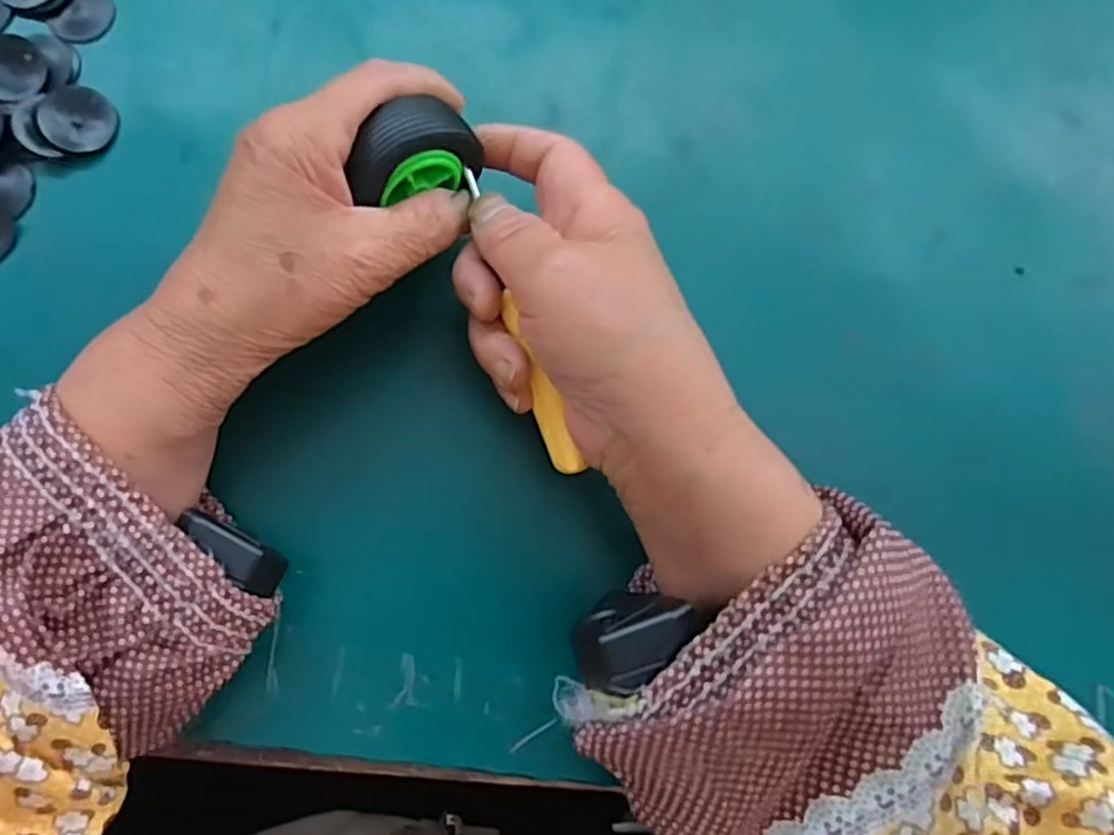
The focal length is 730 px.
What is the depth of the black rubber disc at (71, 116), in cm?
29.8
